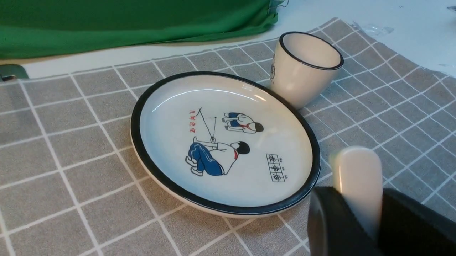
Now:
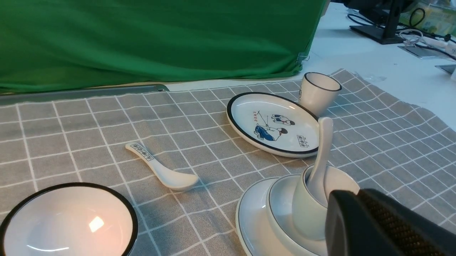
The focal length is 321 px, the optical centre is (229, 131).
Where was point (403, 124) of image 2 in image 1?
[426, 107]
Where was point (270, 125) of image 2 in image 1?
[219, 138]
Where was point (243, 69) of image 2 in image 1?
[179, 26]
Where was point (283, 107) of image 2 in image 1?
[245, 98]
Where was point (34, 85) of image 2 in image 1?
out of view
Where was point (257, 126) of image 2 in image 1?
[193, 144]
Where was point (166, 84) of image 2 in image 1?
[27, 64]
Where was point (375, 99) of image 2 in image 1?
[384, 65]
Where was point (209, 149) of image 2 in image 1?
[81, 218]
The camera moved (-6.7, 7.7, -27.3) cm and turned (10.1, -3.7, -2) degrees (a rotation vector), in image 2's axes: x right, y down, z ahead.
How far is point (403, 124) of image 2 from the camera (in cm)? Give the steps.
Same point in image 1: (426, 107)
Lens distortion: small
Without the rotation = (426, 107) rotated by (-10.1, 3.7, 2) degrees = (456, 172)
Parallax in x = 456 - 403 = 53 px
Pixels from centre = 456 - 229 = 227 px
Depth = (focal length · move right - pixels from centre · move ahead) / parallax = (321 · (-6.7) - 227 · (-27.3)) / 53 = (-2150.7 - (-6197.1)) / 53 = 4046.4 / 53 = 76.3 cm
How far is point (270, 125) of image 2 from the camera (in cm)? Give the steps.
Same point in image 1: (219, 138)
Lens distortion: small
Without the rotation = (219, 138) rotated by (-10.1, 3.7, 2) degrees = (239, 195)
Parallax in y = 195 - 125 = 70 px
Pixels from centre = 195 - 131 = 64 px
Depth = (focal length · move down - pixels from centre · move ahead) / parallax = (321 · 7.7 - 64 · (-27.3)) / 70 = (2471.7 - (-1747.2)) / 70 = 4218.9 / 70 = 60.3 cm
